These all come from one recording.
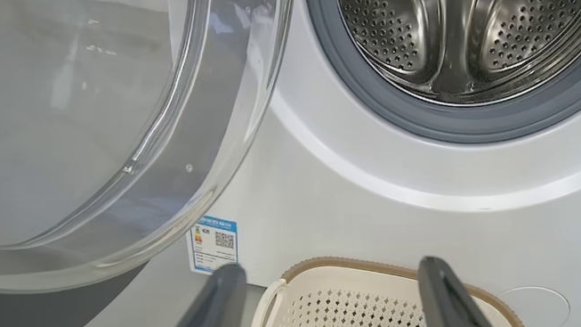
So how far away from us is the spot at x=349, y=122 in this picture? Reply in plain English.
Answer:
I'd estimate 46.2 centimeters.
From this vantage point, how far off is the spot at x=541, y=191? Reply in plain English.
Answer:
About 44.1 centimeters from the camera.
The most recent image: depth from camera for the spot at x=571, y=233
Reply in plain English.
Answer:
Maybe 44.9 centimeters.
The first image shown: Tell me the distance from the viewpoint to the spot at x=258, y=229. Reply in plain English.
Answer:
It's about 54.5 centimeters away.
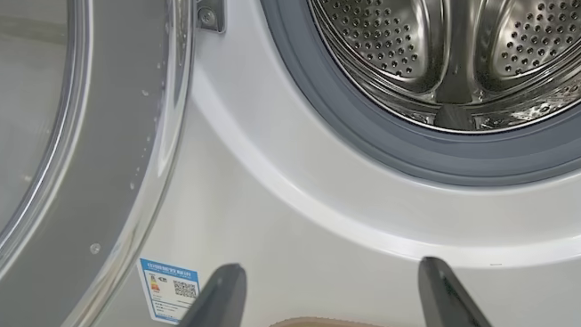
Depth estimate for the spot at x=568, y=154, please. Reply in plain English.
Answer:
That's 31.3 centimeters.
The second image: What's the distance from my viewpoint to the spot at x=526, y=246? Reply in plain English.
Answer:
It's 36.2 centimeters away.
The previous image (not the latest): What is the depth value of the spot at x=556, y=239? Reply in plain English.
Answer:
Looks like 45.6 centimeters.
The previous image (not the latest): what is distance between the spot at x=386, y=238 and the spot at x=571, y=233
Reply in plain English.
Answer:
20.6 centimeters or so.
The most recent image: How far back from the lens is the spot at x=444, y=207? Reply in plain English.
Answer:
The spot at x=444, y=207 sits about 36.7 centimeters away.
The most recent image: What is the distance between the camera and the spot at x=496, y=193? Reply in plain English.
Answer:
Somewhere near 34.7 centimeters.
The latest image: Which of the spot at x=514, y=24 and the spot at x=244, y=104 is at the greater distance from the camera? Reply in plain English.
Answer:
I'd go with the spot at x=514, y=24.
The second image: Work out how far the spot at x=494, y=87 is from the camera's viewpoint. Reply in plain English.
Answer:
The spot at x=494, y=87 sits about 58.8 centimeters away.
